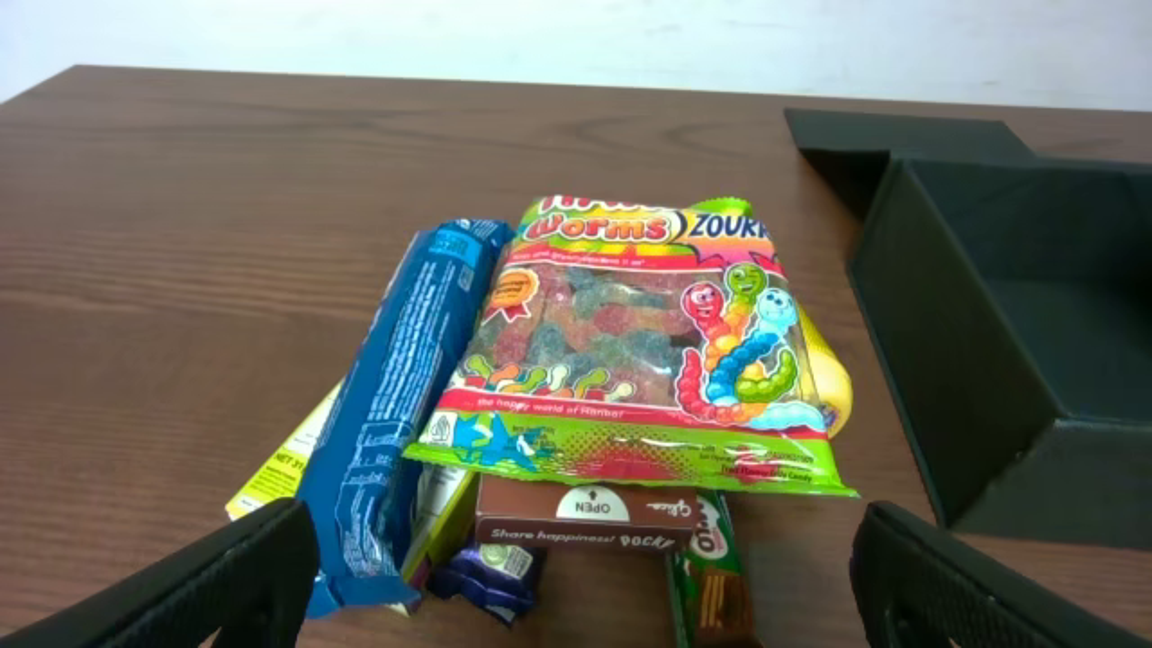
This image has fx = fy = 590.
Input: The brown snack box: how long?
Output: Approximately 7.3 cm.
Input: depth from camera for the blue packet at [357, 485]
Output: Close to 18.3 cm.
